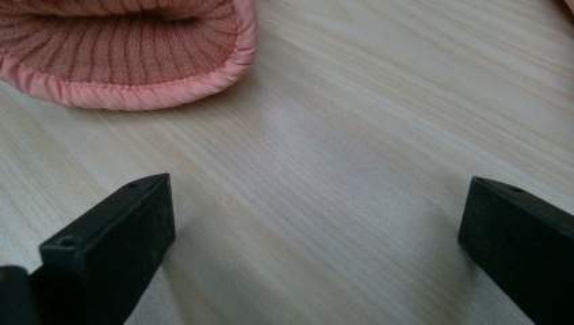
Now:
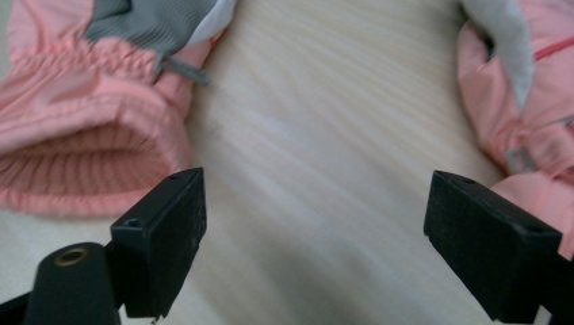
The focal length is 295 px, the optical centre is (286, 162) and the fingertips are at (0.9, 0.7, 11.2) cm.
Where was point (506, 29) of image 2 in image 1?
out of view
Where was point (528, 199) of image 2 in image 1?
out of view
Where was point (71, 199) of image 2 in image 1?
[116, 90]
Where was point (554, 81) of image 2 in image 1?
out of view
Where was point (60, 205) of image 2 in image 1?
[104, 96]
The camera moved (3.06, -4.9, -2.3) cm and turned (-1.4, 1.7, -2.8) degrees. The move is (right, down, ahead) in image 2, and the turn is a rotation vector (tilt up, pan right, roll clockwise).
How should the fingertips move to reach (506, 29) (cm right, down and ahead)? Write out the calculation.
Match in image 1: out of view, so can't triangulate
Depth ≈ 14.2 cm
Right of the camera = (x - centre x) * depth / focal length = (506 - 286) * 14.2 / 295 = 10.6 cm
Down from the camera = (y - centre y) * depth / focal length = (29 - 162) * 14.2 / 295 = -6.4 cm
Offset = (right, down, depth) - fingertips = (10.6, -6.4, 14.2) - (0.9, 0.7, 11.2) = (9.7, -7.1, 3.0) cm
Between the fingers? no
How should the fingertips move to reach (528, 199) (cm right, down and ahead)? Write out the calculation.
Match in image 1: out of view, so can't triangulate
Depth ≈ 12.8 cm
Right of the camera = (x - centre x) * depth / focal length = (528 - 286) * 12.8 / 295 = 10.5 cm
Down from the camera = (y - centre y) * depth / focal length = (199 - 162) * 12.8 / 295 = 1.6 cm
Offset = (right, down, depth) - fingertips = (10.5, 1.6, 12.8) - (0.9, 0.7, 11.2) = (9.6, 0.9, 1.6) cm
Between the fingers? no
